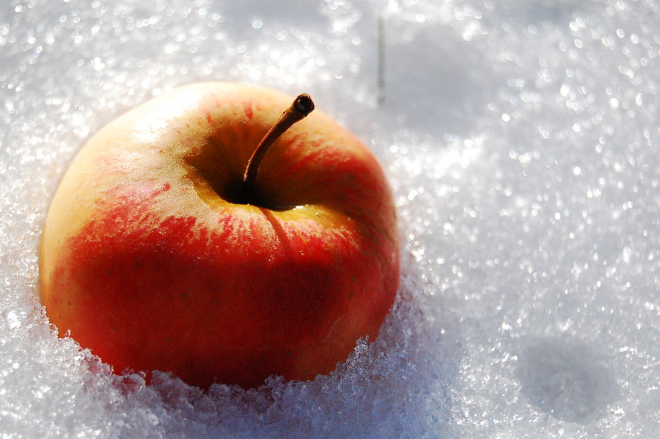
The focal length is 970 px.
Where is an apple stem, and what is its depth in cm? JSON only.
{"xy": [274, 135], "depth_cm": 20.4}
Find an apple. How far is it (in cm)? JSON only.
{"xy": [222, 238], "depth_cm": 19.5}
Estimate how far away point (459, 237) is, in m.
0.26
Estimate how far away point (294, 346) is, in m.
0.20
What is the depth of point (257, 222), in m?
0.20
